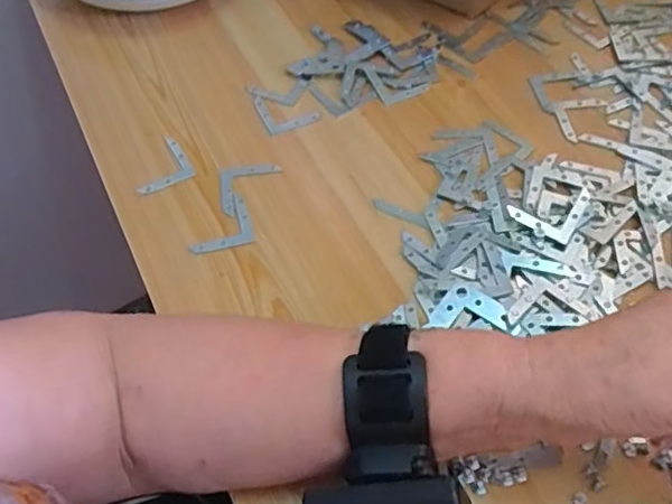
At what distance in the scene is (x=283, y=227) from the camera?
42.3cm

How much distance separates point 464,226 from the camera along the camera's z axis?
41.8cm

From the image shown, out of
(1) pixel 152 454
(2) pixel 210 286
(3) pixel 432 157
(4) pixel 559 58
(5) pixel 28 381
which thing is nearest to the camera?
(5) pixel 28 381

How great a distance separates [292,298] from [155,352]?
0.112 meters

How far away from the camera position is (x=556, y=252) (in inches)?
15.71

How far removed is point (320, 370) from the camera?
0.930 feet

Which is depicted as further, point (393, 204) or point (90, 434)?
point (393, 204)

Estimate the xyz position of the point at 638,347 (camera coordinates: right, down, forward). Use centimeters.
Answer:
(12.0, 3.8, 25.4)

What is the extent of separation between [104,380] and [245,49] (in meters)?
0.325

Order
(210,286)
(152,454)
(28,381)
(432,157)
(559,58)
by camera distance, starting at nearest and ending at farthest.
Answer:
(28,381) → (152,454) → (210,286) → (432,157) → (559,58)

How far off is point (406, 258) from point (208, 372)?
16.1cm

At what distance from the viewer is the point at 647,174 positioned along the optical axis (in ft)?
1.462

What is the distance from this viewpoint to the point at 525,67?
523 millimetres

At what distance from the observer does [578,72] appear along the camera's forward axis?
518 millimetres

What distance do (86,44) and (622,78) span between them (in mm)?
434

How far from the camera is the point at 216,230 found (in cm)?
41.8

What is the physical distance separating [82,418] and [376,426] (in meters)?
0.123

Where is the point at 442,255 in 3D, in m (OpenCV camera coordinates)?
(0.067, 0.002, 0.404)

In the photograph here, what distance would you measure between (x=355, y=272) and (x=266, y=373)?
12.9cm

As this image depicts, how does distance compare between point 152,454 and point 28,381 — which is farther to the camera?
point 152,454

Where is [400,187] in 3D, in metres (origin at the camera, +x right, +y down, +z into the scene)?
(0.044, -0.044, 0.442)

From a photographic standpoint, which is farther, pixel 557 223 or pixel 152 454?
pixel 557 223

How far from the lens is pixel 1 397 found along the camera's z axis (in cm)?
24.7
